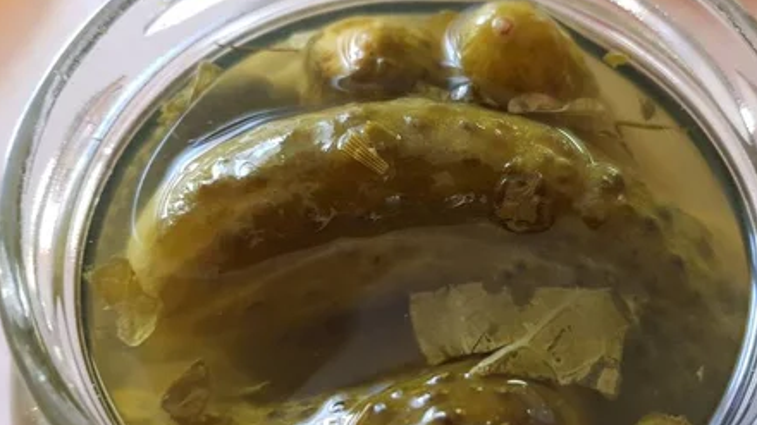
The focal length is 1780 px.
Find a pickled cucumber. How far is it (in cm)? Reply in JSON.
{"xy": [358, 184], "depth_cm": 19.7}
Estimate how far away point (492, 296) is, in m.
0.200
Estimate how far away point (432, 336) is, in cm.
19.6
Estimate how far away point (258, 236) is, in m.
0.197
